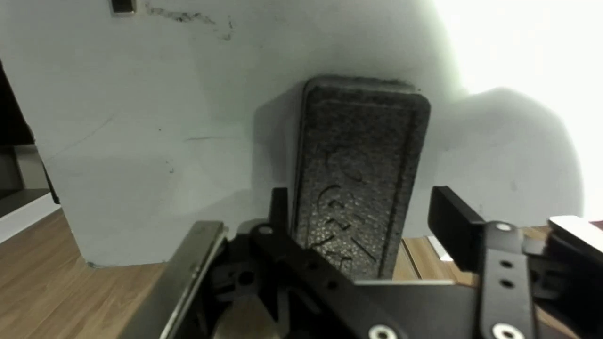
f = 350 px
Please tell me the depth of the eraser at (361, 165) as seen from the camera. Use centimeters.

approx. 15.8 cm

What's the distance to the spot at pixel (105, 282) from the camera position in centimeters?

approx. 66.8 cm

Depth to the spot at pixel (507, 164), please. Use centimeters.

approx. 16.9 cm

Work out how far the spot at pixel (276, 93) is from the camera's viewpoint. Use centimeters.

approx. 17.4 cm

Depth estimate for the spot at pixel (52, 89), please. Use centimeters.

approx. 18.0 cm

